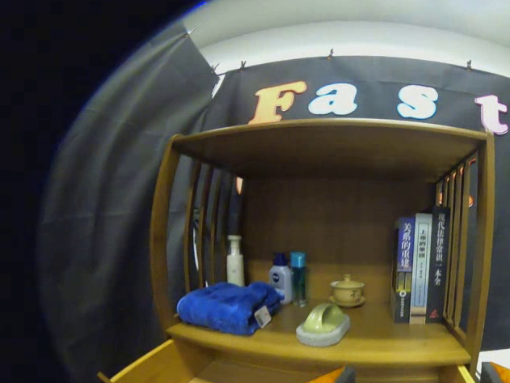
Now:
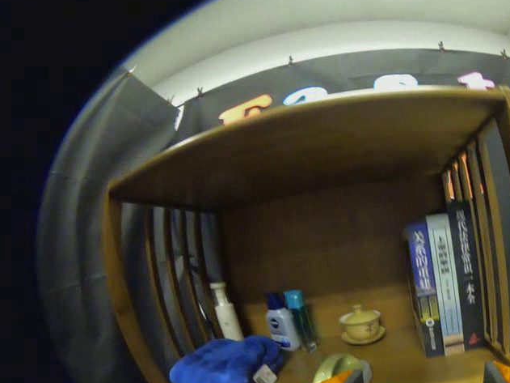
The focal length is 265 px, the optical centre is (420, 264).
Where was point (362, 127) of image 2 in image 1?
[387, 142]
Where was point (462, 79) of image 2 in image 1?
[479, 100]
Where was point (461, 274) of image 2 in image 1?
[433, 261]
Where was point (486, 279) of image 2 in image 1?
[451, 268]
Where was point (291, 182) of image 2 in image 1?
[318, 168]
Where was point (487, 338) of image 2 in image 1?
[444, 315]
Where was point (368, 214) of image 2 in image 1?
[371, 204]
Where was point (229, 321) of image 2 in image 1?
[237, 270]
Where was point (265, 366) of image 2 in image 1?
[265, 307]
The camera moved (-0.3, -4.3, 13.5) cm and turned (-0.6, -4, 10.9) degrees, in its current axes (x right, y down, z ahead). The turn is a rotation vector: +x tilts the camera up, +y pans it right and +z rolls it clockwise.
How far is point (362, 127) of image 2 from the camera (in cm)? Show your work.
Same point in image 1: (387, 142)
Lens distortion: too large to triangulate
Depth ≈ 27.9 cm
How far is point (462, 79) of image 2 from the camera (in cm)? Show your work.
Same point in image 1: (479, 100)
Lens distortion: too large to triangulate
Depth ≈ 99.8 cm
